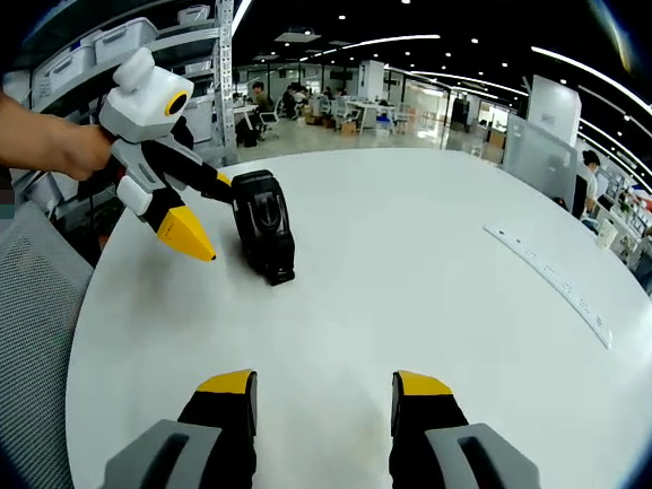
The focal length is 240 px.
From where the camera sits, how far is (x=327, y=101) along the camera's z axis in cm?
478.3

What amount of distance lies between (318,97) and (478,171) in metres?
5.43

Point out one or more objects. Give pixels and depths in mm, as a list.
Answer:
- tape measure [263,225]: 206 mm

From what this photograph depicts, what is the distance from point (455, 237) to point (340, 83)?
647.2cm

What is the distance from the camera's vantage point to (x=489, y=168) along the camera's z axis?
0.69 metres

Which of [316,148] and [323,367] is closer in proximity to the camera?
[323,367]

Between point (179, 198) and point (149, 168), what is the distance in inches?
1.60

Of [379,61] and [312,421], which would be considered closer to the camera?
[312,421]

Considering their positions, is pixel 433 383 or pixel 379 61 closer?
pixel 433 383

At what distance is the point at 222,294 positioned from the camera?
0.21 meters

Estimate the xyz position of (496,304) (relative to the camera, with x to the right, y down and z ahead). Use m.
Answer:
(0.181, 0.061, 0.201)

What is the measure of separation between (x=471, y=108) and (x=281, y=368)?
6725 millimetres

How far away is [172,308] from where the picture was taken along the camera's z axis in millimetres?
189

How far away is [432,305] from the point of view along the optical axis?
203 millimetres

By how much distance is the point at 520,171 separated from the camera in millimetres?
747

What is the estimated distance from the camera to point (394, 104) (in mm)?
4907

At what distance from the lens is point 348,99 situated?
4.61m

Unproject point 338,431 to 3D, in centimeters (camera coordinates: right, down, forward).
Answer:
(0.8, 11.8, 11.7)
